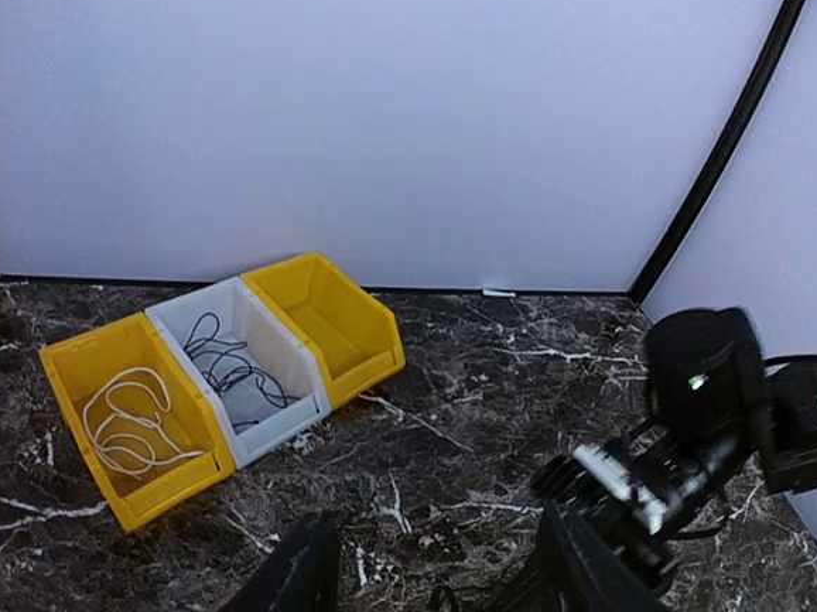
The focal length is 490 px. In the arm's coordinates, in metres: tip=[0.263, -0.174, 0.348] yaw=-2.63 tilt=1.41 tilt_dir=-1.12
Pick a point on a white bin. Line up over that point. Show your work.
White bin: at (274, 349)
Spot straight below the gripper: below the image
Error right in the image ≈ -0.080 m
Error up in the image ≈ 0.323 m
Image right, in the arm's axes = (cos(yaw), sin(yaw)) = (cos(-2.63), sin(-2.63)) = (-0.872, -0.490)
Image up, in the arm's axes = (-sin(yaw), cos(yaw)) = (0.490, -0.872)
Move = error right × image right + error up × image up = -0.080 × (-0.872, -0.490) + 0.323 × (0.490, -0.872) = (0.228, -0.242) m
Target = tip + move = (0.263, -0.174) + (0.228, -0.242) = (0.491, -0.416) m
Length of the move = √(0.228² + (-0.242)²) = 0.332 m
Lined up already (within 0.02 m)? 0.332 ≥ 0.02, so no
